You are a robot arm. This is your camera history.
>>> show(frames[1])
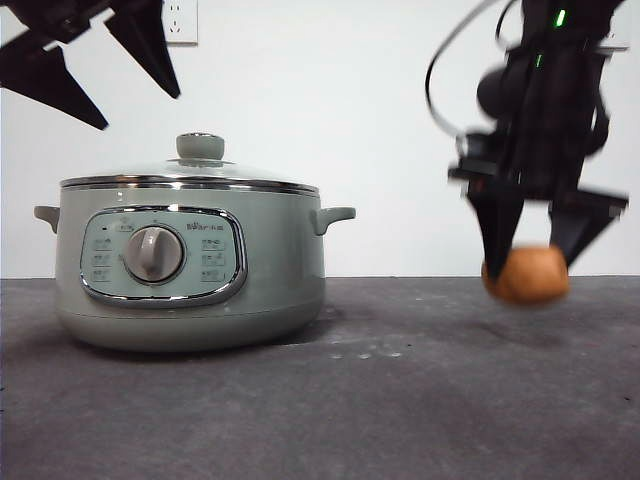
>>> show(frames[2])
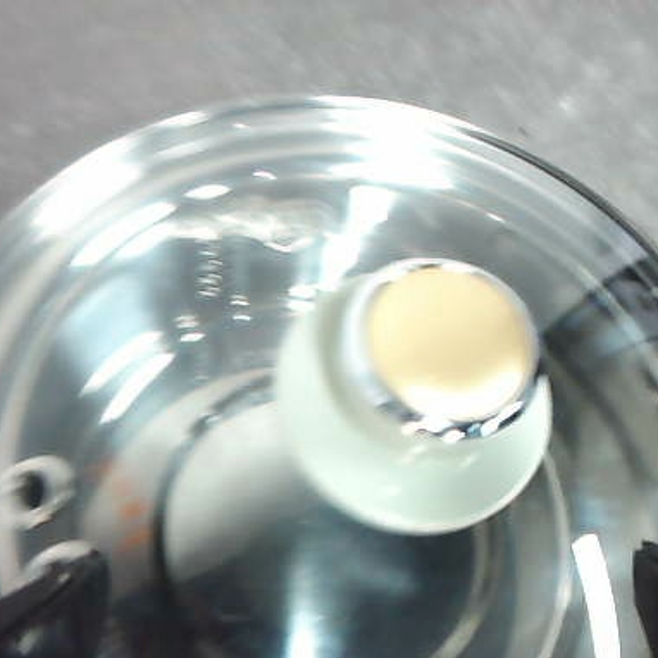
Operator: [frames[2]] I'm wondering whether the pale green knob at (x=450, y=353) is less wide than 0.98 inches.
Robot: no
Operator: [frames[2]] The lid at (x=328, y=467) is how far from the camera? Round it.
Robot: about 7 inches
